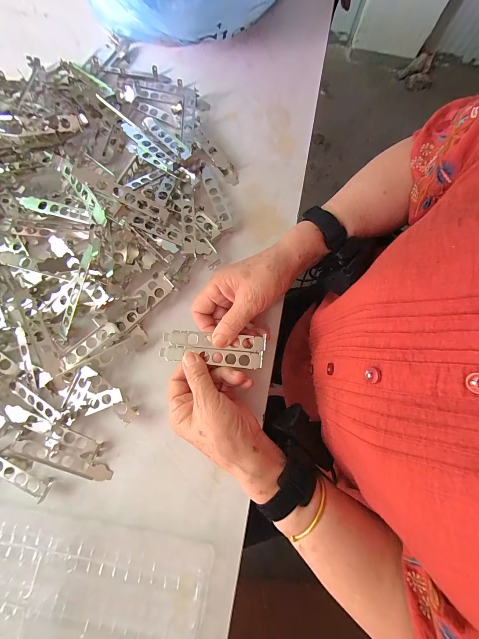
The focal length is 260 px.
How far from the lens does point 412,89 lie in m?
1.263

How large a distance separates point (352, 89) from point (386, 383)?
158.9 centimetres

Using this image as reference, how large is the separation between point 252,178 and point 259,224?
73 millimetres

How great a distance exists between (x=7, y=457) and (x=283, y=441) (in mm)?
321

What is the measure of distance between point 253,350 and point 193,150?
305 mm

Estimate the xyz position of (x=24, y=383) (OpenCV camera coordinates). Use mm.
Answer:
(-260, 77, 316)

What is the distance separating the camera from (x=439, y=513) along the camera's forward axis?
159 millimetres

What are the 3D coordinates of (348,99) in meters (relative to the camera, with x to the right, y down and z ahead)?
(0.515, -1.037, 1.230)

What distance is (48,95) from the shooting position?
389 mm

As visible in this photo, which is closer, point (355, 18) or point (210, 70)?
point (210, 70)

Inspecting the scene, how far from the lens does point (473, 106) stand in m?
0.250

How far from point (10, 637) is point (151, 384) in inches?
11.21

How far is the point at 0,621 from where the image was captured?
28.2 cm

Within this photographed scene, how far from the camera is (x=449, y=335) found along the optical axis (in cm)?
16.6

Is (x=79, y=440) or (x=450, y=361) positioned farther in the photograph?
(x=79, y=440)

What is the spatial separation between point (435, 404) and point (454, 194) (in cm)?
15.2

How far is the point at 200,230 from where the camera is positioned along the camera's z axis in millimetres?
358

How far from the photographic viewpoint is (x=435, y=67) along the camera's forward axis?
1.194 metres

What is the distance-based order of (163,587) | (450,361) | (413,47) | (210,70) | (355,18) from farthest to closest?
(413,47), (355,18), (210,70), (163,587), (450,361)

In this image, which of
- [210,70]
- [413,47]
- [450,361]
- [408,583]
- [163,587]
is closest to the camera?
[450,361]

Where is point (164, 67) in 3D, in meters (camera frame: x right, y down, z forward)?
(-0.120, -0.403, 0.417)

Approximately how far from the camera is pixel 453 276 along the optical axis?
0.532 ft

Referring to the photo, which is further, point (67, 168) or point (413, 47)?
point (413, 47)
